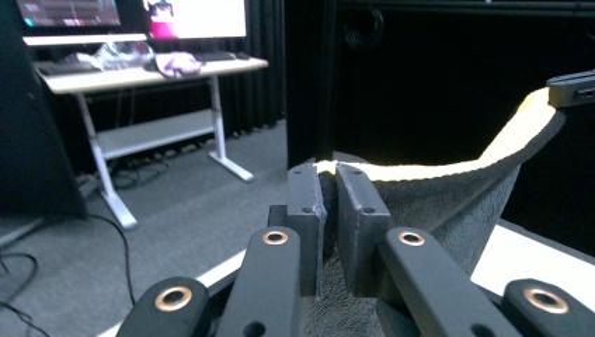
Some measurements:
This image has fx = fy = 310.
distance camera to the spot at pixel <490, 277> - 0.46 meters.
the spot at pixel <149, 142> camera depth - 1.95 meters.
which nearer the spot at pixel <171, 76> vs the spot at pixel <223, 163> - The spot at pixel <171, 76>.
